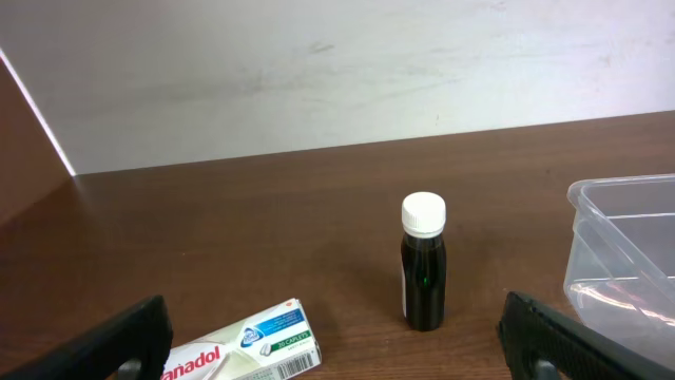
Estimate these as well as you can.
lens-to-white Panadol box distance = 0.25 metres.
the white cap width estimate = 0.03 metres.
